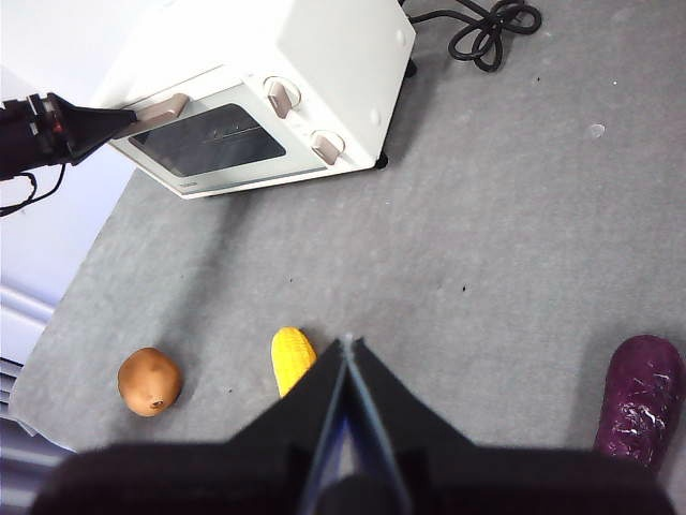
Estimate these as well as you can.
Input: How far off is the dark grey worktop seen at (x=482, y=246) from whoever took this picture, in centimeters?
Output: ~43.7 centimeters
Input: How far off is the point at (x=317, y=82) from whoever took this picture, in centimeters?
Output: ~45.2 centimeters
Input: How far off is the point at (x=487, y=428) from whoever took this picture, in centimeters?
Output: ~35.9 centimeters
Input: How far off is the point at (x=413, y=186) from whoever took this picture, in centimeters?
Output: ~52.1 centimeters
Input: How far off is the point at (x=383, y=137) from whoever took this picture, in centimeters?
Output: ~53.8 centimeters
Input: How far off is the point at (x=580, y=377) from whoever took this picture, in centimeters?
Output: ~34.1 centimeters
